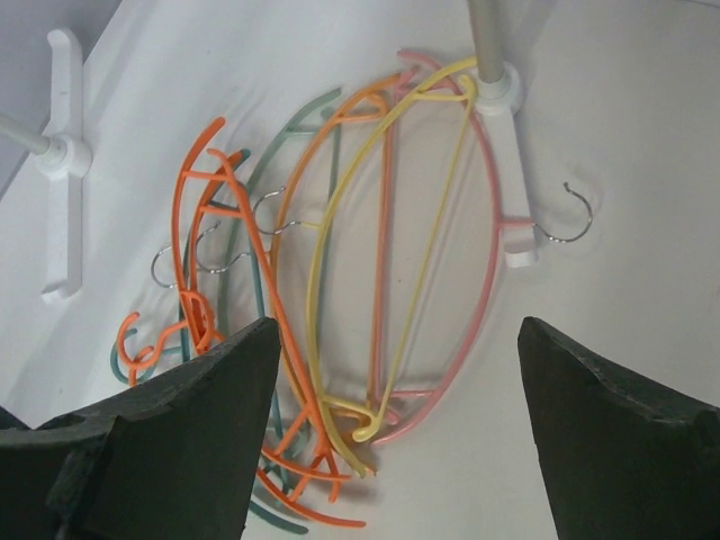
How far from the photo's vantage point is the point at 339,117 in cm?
53.4

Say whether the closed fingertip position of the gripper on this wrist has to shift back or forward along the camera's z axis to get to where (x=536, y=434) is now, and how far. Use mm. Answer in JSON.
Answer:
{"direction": "back", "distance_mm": 22}

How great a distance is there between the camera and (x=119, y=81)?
65.5 centimetres

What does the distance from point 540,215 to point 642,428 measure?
0.404 m

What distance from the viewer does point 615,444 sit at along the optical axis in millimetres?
79

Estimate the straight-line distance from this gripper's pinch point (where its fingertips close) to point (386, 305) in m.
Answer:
0.328

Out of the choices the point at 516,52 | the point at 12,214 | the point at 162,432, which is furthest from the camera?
the point at 12,214

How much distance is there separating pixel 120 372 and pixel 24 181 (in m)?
0.305

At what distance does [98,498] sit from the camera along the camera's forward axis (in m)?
0.064

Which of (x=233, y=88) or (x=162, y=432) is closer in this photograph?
(x=162, y=432)

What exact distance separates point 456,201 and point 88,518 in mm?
445

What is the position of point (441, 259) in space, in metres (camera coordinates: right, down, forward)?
(0.080, -0.011, 0.469)

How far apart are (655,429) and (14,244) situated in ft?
2.446

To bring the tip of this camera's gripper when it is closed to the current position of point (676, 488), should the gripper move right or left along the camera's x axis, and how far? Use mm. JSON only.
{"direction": "right", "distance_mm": 30}

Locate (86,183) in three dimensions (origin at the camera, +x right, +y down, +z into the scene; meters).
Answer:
(-0.337, -0.107, 0.631)

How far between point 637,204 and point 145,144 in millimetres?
559

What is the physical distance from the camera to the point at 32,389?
58.2 centimetres

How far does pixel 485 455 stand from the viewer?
0.417m

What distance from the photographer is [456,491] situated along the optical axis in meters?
0.418

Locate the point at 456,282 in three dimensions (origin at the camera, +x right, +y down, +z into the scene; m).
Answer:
(0.093, 0.012, 0.459)

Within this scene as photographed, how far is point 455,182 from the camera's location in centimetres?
48.2

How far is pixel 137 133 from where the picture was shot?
2.053 feet

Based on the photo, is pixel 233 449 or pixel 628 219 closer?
pixel 233 449

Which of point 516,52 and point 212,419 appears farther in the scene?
point 516,52

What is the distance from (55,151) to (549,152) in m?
0.566

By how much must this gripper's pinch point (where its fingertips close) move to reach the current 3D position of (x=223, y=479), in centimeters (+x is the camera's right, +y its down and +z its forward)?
(-4.1, 2.7, -4.5)

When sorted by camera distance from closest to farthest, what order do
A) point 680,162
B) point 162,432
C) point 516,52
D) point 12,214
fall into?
1. point 162,432
2. point 680,162
3. point 516,52
4. point 12,214
